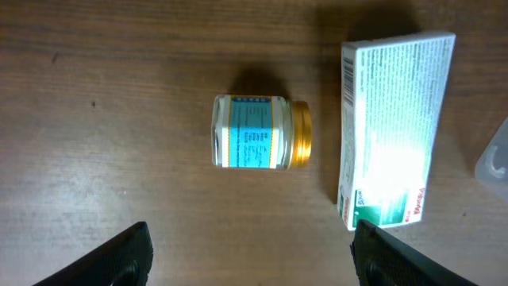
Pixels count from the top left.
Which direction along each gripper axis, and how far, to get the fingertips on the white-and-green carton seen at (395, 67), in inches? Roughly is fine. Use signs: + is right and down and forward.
[3, -2, 2]
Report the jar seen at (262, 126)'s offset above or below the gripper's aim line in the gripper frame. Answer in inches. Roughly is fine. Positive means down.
-1
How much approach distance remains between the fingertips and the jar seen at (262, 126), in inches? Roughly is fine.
2
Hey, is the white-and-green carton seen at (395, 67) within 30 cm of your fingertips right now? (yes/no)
yes
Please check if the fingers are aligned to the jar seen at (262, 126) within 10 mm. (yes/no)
no
